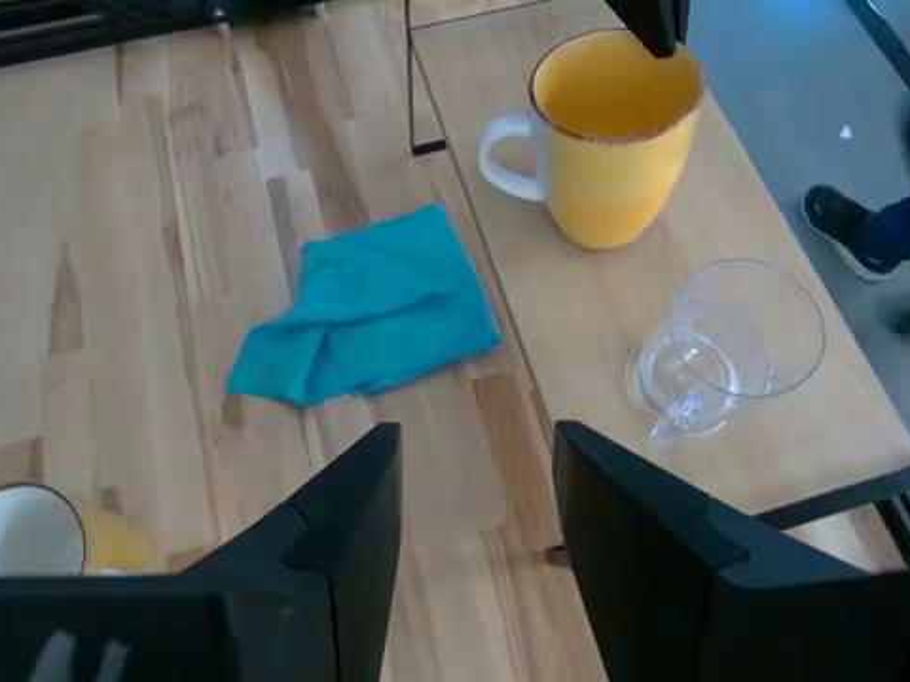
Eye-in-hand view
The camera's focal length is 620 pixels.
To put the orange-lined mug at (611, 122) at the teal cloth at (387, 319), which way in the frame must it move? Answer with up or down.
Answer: Down.
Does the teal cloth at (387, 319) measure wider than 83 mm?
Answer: Yes.
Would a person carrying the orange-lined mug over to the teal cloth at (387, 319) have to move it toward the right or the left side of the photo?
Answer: Left.
